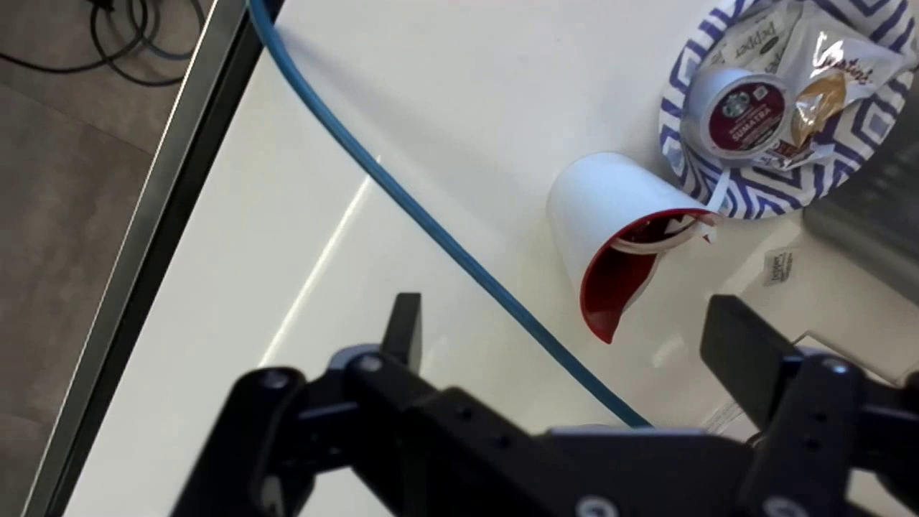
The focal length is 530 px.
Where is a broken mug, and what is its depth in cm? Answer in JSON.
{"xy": [600, 194], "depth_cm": 29.2}
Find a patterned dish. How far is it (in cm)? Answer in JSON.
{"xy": [858, 144], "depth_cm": 31.6}
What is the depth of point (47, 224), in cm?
121.6
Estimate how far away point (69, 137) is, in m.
1.131
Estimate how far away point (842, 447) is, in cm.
8.4
